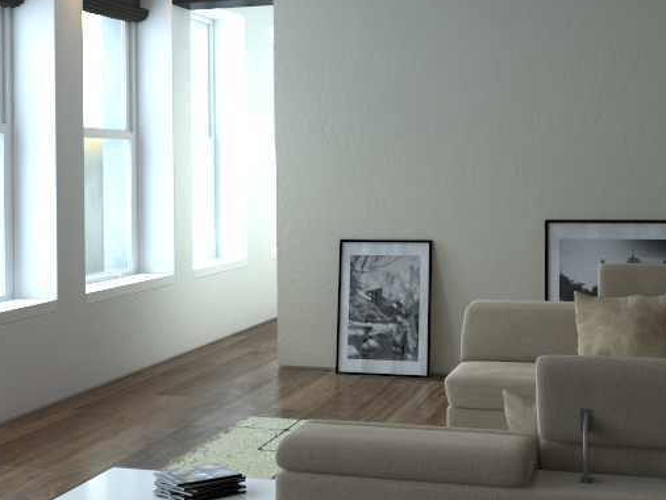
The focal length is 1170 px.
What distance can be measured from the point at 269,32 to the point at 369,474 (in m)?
9.30

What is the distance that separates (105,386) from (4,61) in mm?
2394

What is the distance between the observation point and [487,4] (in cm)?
845

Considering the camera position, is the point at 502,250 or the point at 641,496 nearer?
the point at 641,496

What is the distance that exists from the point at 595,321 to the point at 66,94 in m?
3.71

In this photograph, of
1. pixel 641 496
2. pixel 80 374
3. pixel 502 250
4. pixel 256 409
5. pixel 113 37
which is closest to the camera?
pixel 641 496

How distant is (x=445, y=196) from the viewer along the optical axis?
28.3 ft

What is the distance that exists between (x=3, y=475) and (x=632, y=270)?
12.0ft

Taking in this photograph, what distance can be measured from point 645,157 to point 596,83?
613mm

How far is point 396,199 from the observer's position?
8729mm

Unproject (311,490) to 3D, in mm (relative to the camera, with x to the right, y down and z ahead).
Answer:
(-68, 720, 3590)

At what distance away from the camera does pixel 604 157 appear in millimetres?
8314

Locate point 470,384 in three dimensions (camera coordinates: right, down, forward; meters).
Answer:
(0.74, 0.72, 6.43)

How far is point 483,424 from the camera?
644 cm

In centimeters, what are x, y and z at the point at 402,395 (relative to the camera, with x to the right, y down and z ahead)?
(46, 96, 794)

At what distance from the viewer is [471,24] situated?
27.9 feet

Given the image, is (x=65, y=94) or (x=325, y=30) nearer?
(x=65, y=94)

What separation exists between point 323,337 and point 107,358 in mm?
1649

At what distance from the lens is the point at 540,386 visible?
3.56 meters

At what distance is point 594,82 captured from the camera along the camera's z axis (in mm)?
8294

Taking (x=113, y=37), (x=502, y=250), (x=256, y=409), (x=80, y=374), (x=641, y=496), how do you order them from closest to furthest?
(x=641, y=496) < (x=256, y=409) < (x=80, y=374) < (x=502, y=250) < (x=113, y=37)

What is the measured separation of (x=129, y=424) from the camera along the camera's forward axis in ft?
23.1

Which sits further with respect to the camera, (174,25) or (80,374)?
(174,25)
